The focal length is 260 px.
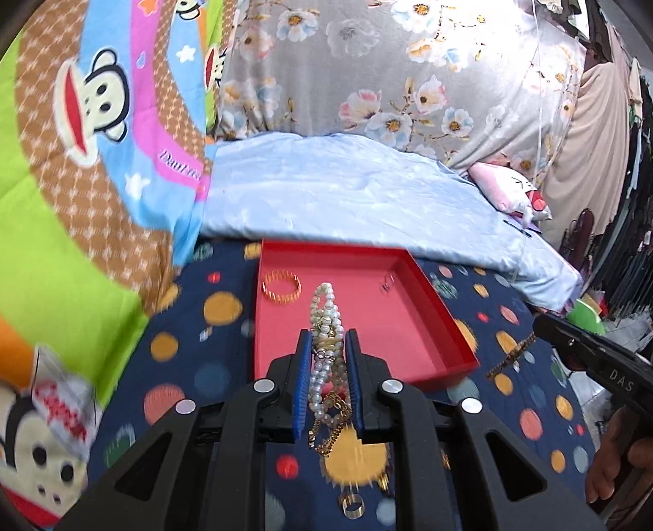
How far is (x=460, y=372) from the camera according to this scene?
24.1cm

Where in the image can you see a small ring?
[386, 284]

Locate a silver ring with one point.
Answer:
(353, 506)

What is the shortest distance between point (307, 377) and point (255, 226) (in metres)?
0.379

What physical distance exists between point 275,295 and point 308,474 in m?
0.230

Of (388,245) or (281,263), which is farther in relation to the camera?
(388,245)

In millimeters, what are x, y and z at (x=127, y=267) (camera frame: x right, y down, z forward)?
(-264, 1, 272)

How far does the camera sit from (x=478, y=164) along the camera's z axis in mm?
1065

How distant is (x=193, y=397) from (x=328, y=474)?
0.498 ft

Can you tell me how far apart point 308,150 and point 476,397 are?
3.156 feet

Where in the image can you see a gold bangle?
[281,286]

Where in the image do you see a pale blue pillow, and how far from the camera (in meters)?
[348,196], 0.621 meters

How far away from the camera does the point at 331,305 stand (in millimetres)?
132

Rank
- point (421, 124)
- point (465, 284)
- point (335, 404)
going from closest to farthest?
point (335, 404)
point (465, 284)
point (421, 124)

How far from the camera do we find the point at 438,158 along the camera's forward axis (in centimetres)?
115.0

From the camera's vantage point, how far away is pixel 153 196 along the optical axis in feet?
1.209

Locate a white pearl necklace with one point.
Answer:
(324,315)

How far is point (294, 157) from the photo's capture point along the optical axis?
0.854 meters

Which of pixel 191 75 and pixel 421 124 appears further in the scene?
pixel 421 124

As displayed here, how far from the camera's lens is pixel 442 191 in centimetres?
91.8

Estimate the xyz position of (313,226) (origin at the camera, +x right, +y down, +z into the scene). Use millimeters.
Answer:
(-23, -72, 470)

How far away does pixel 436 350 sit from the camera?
318 mm

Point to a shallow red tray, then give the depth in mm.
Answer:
[446,328], 311 mm
